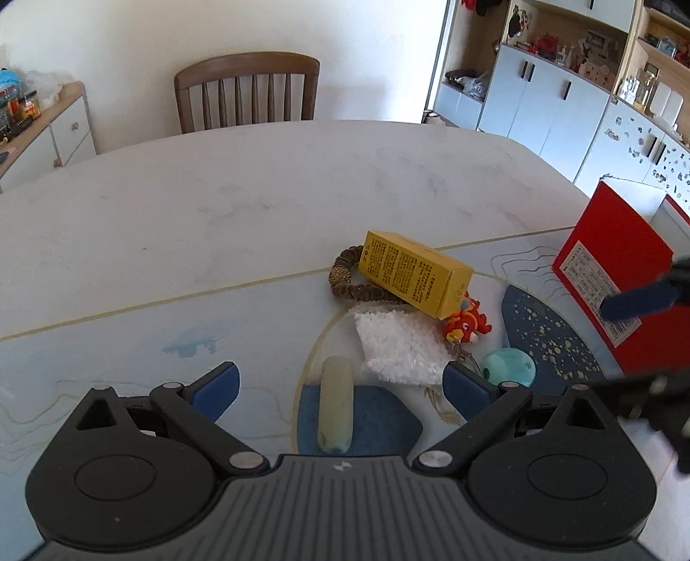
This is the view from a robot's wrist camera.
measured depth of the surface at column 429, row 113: 257.0 cm
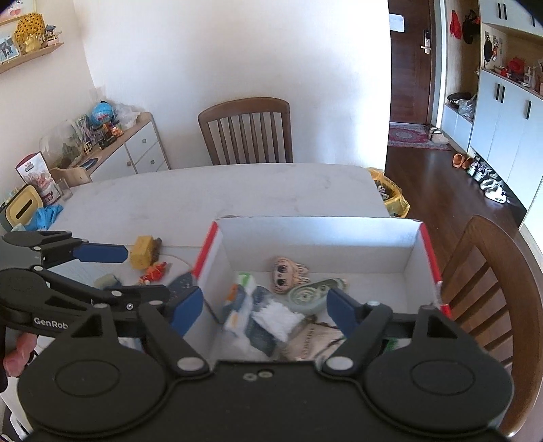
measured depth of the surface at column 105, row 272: 45.0 cm
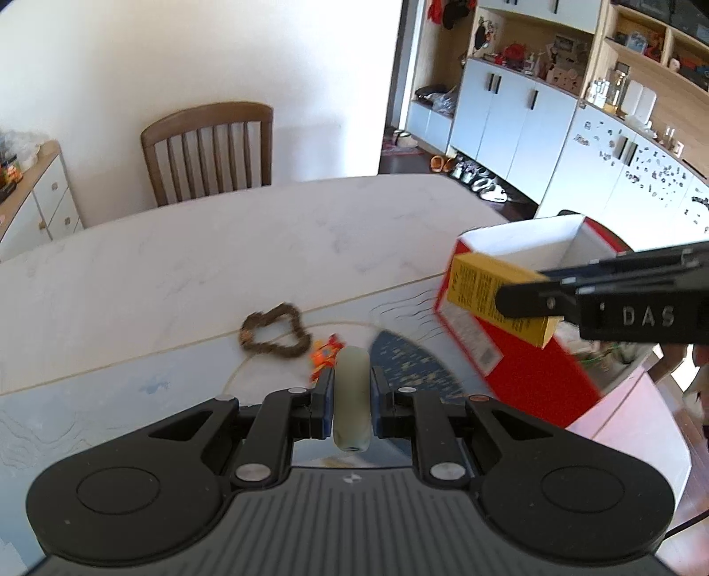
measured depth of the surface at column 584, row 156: 148.5 cm
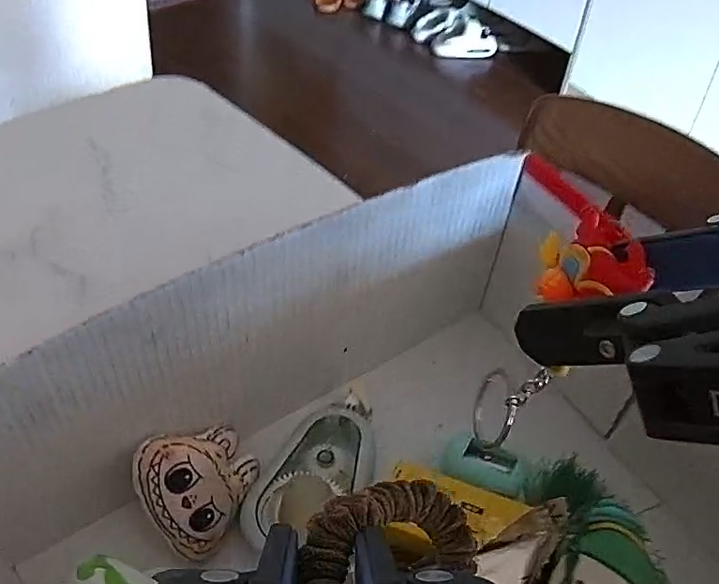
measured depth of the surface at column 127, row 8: 120.6 cm
